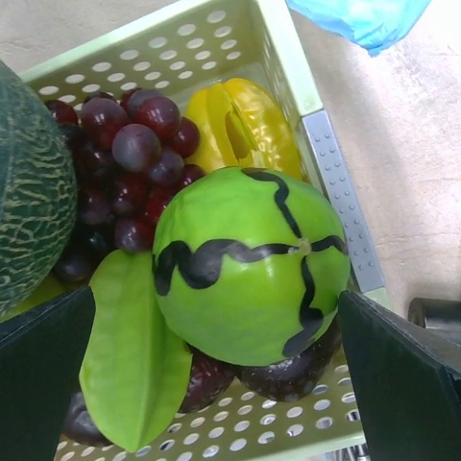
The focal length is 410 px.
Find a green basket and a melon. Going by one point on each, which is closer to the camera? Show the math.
Green basket: at (204, 42), depth ≈ 20.4 cm
Melon: at (252, 259), depth ≈ 13.4 cm
Compare the depths: 13.4 < 20.4
Closer: melon
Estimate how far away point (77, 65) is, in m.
0.190
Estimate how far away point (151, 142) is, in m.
0.175
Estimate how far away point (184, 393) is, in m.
0.209
